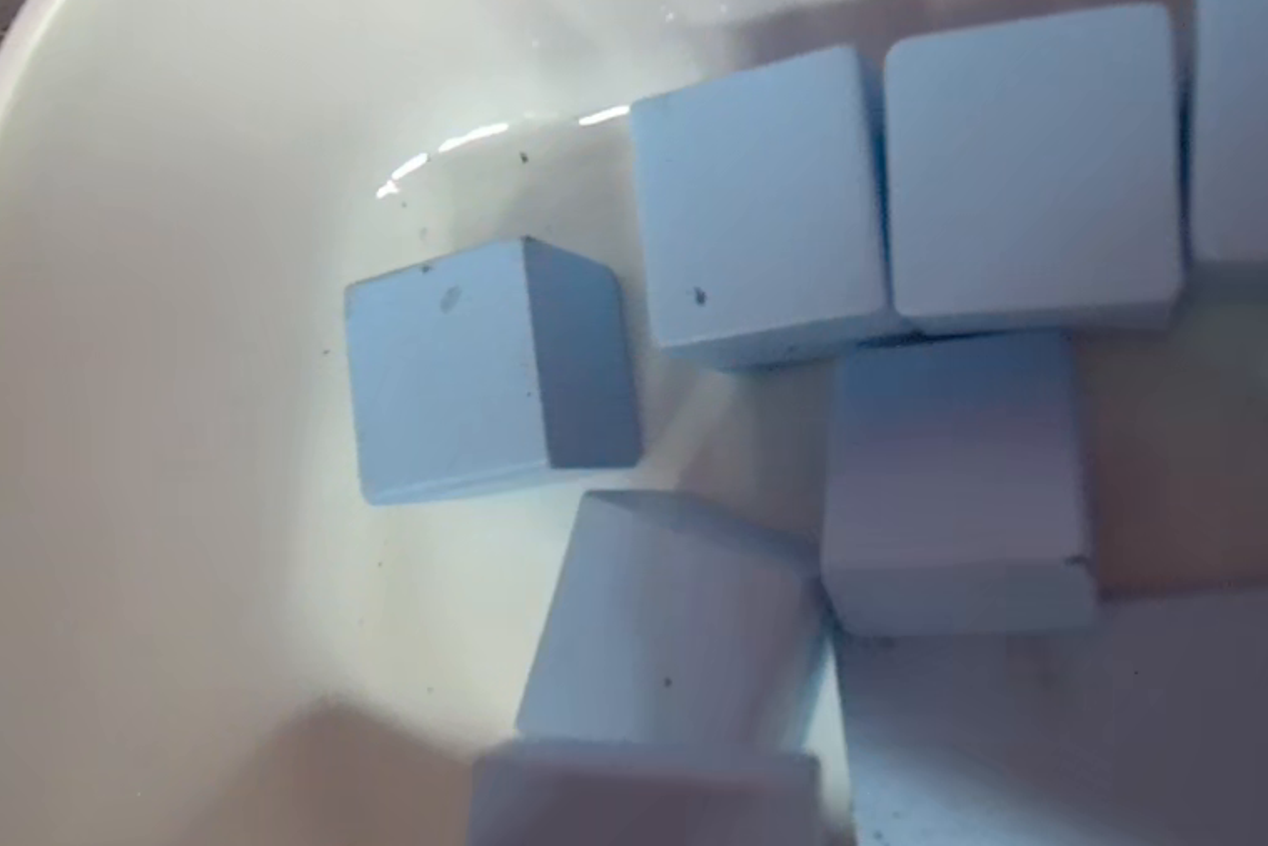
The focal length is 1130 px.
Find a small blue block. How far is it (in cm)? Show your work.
Pixel: (483, 342)
Edges: (471, 250), (506, 486)
Size in the image = √((506 - 471)² + (486 - 250)²) = 239 px
Real size ≈ 3.0 cm
Depth = focal length × real size / size in the image = 1130 × 3.0 / 239 = 14.2 cm
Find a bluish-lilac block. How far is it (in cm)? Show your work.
Pixel: (960, 461)
Edges: (825, 499), (1084, 477)
Size in the image = √((1084 - 825)² + (499 - 477)²) = 260 px
Real size ≈ 2.9 cm
Depth = focal length × real size / size in the image = 1130 × 2.9 / 260 = 12.6 cm
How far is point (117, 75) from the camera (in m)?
0.15
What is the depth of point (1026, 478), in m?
0.13
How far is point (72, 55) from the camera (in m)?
0.14
